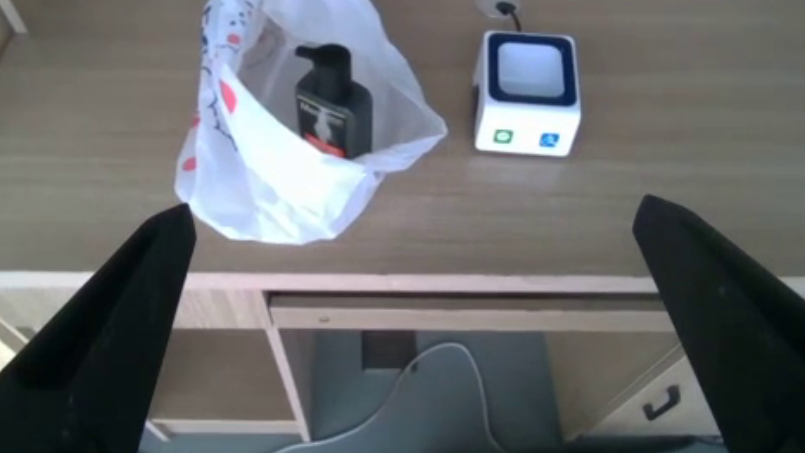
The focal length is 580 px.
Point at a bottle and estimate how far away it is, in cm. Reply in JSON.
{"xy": [334, 97], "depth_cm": 48.5}
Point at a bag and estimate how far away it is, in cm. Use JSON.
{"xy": [273, 191], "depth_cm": 47.6}
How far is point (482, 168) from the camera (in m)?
0.581
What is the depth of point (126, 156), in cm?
58.8
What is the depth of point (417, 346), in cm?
124.7
